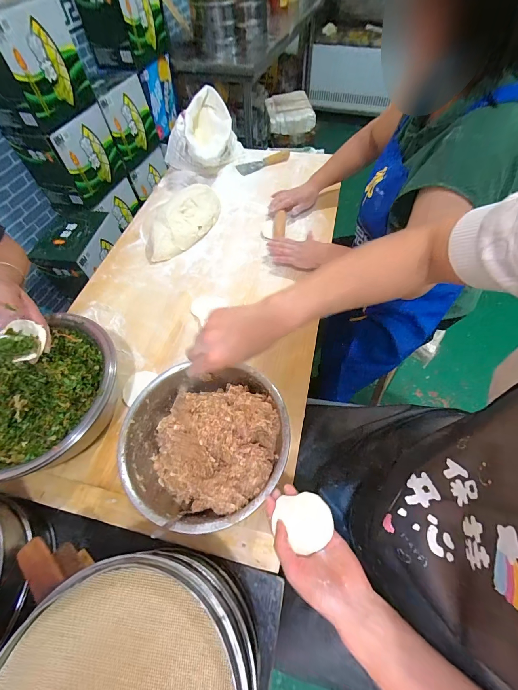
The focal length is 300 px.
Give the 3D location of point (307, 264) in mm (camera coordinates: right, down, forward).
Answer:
(119, -195, 730)

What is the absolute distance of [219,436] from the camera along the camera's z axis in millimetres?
494

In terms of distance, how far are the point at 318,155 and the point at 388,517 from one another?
1.14 metres

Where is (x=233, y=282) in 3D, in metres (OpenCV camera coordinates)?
(-0.067, -0.160, 0.768)

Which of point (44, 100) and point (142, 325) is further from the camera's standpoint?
point (44, 100)

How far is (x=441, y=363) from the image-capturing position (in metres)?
1.37

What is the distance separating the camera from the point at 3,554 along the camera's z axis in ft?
1.37

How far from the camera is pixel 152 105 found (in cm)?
134.2

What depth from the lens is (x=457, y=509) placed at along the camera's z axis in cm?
27.2

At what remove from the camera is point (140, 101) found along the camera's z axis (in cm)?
128.1

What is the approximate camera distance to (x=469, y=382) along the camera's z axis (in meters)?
1.34

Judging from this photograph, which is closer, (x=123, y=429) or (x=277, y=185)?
(x=123, y=429)

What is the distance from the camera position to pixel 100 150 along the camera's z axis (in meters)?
1.18

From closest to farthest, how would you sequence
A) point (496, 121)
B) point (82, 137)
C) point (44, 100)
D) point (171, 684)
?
point (171, 684) < point (496, 121) < point (44, 100) < point (82, 137)

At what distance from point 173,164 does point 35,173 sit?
0.53m

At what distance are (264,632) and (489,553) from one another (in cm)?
36.6

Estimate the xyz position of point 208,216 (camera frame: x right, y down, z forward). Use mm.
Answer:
(-144, -367, 853)

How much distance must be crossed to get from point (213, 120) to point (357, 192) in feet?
1.72

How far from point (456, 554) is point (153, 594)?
30.7 cm

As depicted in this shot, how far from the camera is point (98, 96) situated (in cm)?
111.0

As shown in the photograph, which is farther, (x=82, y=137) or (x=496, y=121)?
(x=82, y=137)

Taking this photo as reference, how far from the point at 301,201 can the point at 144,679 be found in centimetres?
95.5

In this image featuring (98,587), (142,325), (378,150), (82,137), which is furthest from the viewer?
(82,137)
